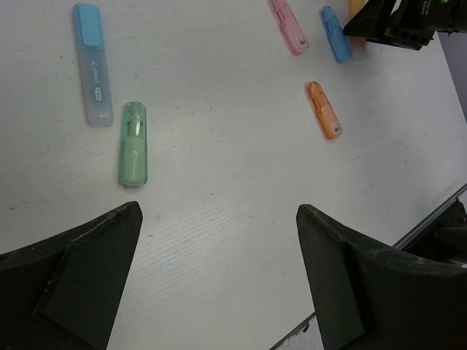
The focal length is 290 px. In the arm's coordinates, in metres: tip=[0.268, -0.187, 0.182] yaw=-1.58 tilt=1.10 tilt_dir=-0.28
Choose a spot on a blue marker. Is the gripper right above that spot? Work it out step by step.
Blue marker: pixel (88, 25)
Spot straight below the gripper: (150, 215)
Gap right in the picture ~ -0.071 m
Gap up in the picture ~ 0.176 m
Picture right, in the arm's axes = (cos(yaw), sin(yaw)) = (cos(-1.58), sin(-1.58)) = (-0.009, -1.000)
Picture up, in the arm's axes = (-sin(yaw), cos(yaw)) = (1.000, -0.009)
Move = gap right * picture right + gap up * picture up = -0.071 * (-0.009, -1.000) + 0.176 * (1.000, -0.009) = (0.177, 0.069) m
Target = tip + move = (0.268, -0.187) + (0.177, 0.069) = (0.445, -0.118) m
Length of the move = sqrt(0.177**2 + 0.069**2) = 0.190 m
Lined up (within 0.02 m)? 0.190 >= 0.02, so no
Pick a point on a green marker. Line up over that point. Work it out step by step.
Green marker: pixel (133, 156)
Spot straight below the gripper: (150, 215)
Gap right in the picture ~ -0.022 m
Gap up in the picture ~ 0.057 m
Picture right, in the arm's axes = (cos(yaw), sin(yaw)) = (cos(-1.58), sin(-1.58)) = (-0.009, -1.000)
Picture up, in the arm's axes = (-sin(yaw), cos(yaw)) = (1.000, -0.009)
Move = gap right * picture right + gap up * picture up = -0.022 * (-0.009, -1.000) + 0.057 * (1.000, -0.009) = (0.057, 0.021) m
Target = tip + move = (0.268, -0.187) + (0.057, 0.021) = (0.325, -0.166) m
Length of the move = sqrt(0.057**2 + 0.021**2) = 0.061 m
Already lined up (within 0.02 m)? 0.061 >= 0.02, so no
